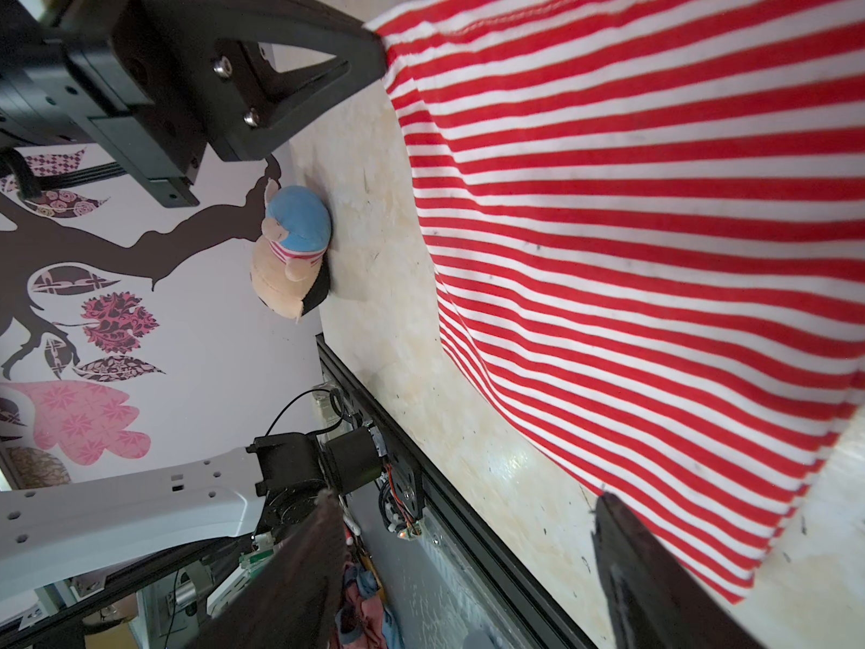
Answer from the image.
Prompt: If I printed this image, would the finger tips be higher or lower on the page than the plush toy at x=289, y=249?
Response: lower

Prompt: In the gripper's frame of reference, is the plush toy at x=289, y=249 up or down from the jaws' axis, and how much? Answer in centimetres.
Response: 4.2 down

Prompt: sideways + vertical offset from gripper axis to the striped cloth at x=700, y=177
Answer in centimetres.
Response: 7.1 to the right, then 7.3 up

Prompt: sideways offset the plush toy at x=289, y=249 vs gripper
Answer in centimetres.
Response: 22.2 to the left

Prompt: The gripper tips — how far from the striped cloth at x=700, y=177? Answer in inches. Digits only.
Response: 4.6

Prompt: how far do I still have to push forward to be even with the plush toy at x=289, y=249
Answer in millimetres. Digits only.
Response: 360

